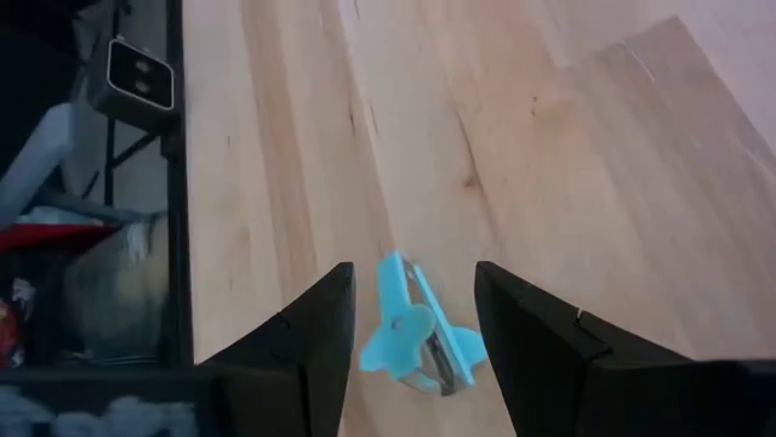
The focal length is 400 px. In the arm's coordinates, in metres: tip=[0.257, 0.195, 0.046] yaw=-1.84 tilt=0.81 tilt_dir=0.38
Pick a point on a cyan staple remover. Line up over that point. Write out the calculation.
Cyan staple remover: at (410, 328)
Going straight down, the gripper lands at: (490, 295)
Error right in the image ≈ -0.010 m
Error up in the image ≈ -0.012 m
Image right, in the arm's axes = (cos(yaw), sin(yaw)) = (cos(-1.84), sin(-1.84)) = (-0.266, -0.964)
Image up, in the arm's axes = (-sin(yaw), cos(yaw)) = (0.964, -0.266)
Move = error right * image right + error up * image up = -0.010 * (-0.266, -0.964) + (-0.012) * (0.964, -0.266) = (-0.009, 0.013) m
Target = tip + move = (0.257, 0.195) + (-0.009, 0.013) = (0.248, 0.208) m
Length of the move = sqrt((-0.009)^2 + 0.013^2) = 0.016 m
Lined up before moving (within 0.02 m)? 0.016 < 0.02, so yes
